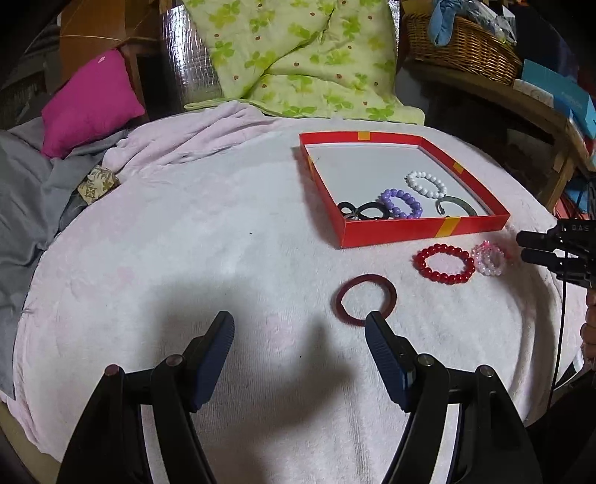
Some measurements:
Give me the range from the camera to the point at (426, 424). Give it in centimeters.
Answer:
4.4 cm
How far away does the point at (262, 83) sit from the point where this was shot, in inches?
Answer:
26.4 in
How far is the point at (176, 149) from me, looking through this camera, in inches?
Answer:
17.4 in
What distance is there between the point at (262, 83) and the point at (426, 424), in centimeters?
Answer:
94.6 cm
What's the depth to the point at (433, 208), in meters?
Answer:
0.251 m
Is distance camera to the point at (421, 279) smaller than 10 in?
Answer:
yes
